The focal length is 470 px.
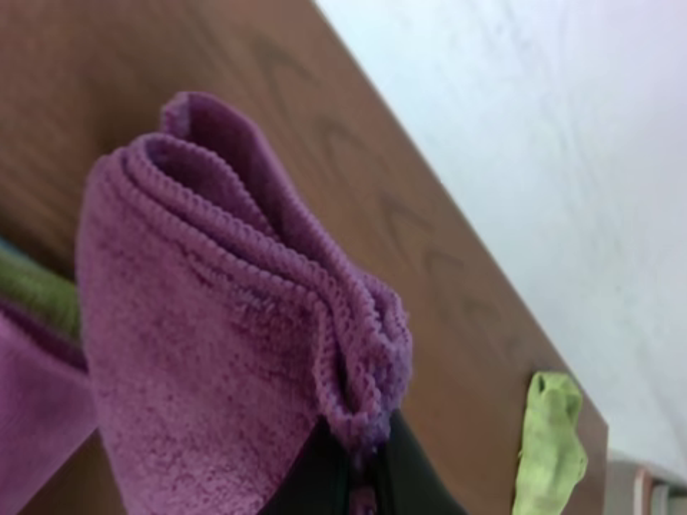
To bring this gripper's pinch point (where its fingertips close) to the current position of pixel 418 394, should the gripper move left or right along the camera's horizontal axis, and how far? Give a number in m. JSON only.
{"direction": "right", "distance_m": 0.082}

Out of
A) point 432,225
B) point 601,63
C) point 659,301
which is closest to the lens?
point 601,63

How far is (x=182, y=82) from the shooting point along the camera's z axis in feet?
1.11

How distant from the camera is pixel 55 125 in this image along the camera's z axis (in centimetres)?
27.4

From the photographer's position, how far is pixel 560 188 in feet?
1.90

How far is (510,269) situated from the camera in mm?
728

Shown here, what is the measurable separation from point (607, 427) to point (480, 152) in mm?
795

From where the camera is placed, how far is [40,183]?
0.27m

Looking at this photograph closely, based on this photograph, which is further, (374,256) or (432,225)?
(432,225)

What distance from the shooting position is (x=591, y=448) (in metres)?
0.92

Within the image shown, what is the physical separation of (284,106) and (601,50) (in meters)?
0.31

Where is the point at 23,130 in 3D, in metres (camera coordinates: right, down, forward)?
(-0.180, -0.071, 0.262)

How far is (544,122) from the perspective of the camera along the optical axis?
51.4 centimetres

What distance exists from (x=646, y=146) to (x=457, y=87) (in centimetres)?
21.8

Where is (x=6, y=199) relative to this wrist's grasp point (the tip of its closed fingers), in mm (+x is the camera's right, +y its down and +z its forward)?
(-184, -65, 158)

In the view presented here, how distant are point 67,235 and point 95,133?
0.07 meters

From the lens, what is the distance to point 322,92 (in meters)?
0.45

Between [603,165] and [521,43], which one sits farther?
[603,165]

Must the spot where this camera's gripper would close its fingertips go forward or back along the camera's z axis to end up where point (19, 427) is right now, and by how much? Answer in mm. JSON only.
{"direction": "forward", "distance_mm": 91}

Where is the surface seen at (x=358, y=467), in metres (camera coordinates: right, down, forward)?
(0.002, 0.031, 0.067)

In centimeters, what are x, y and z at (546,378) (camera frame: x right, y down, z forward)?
(32.4, 19.4, 73.6)

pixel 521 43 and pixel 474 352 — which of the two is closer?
pixel 521 43

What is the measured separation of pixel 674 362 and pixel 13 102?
974 millimetres

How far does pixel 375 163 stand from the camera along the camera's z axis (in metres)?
0.50

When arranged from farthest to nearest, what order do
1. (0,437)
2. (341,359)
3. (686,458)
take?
(686,458)
(0,437)
(341,359)

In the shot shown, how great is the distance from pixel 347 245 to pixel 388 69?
208mm

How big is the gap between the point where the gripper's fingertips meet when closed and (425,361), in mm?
449
